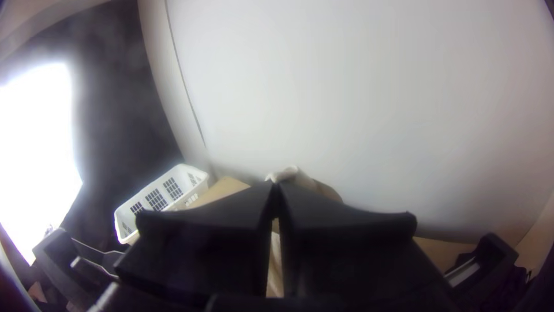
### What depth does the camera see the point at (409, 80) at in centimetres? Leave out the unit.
39.4

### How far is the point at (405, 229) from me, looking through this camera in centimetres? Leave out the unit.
3.6

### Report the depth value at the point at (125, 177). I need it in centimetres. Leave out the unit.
124.6

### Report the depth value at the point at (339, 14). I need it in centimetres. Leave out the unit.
42.6

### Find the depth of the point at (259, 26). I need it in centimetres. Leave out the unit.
58.4

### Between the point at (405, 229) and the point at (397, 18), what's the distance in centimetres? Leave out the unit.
48.9

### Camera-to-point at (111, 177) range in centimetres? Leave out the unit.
114.4

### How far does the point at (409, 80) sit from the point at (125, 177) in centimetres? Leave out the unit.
185.5

